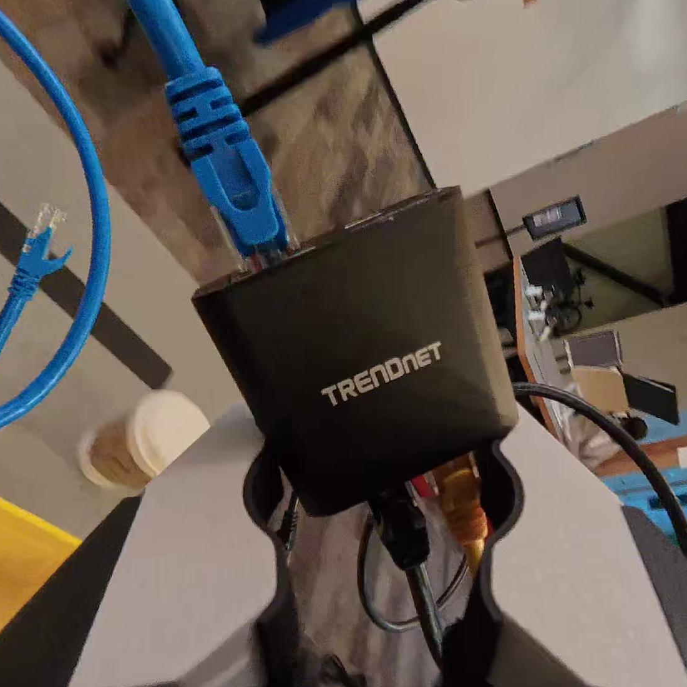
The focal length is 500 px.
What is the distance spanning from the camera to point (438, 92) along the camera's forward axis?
14.634ft

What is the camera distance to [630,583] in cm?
6.7

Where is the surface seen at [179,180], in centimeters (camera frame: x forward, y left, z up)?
(194.2, 55.8, 52.8)

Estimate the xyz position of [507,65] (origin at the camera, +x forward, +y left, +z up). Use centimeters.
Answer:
(423.9, -128.0, 203.2)

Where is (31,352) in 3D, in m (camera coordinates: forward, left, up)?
(0.525, 0.303, -0.018)

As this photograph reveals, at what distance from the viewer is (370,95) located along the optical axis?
4134 mm

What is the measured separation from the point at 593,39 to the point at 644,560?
4.854 meters

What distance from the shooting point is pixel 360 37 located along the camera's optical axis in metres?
1.854

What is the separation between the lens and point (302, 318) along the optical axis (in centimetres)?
9.5

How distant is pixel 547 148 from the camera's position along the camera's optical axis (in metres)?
4.529

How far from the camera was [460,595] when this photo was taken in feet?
9.747

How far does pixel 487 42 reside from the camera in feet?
13.708

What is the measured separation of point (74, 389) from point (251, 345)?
523 mm

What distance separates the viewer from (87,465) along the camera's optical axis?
1.655ft
